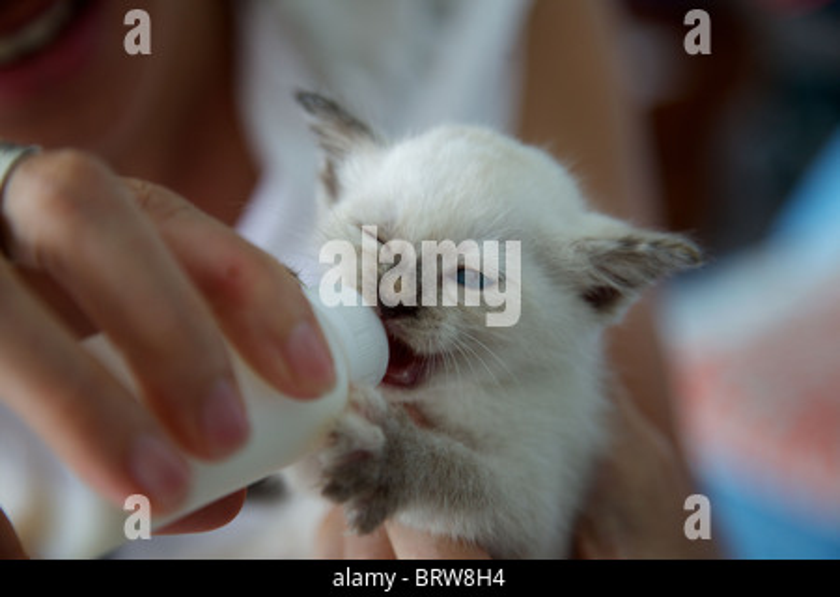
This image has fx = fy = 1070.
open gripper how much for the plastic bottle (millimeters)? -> 41mm.
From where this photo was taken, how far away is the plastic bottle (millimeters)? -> 213mm.
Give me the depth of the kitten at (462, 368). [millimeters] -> 272mm.
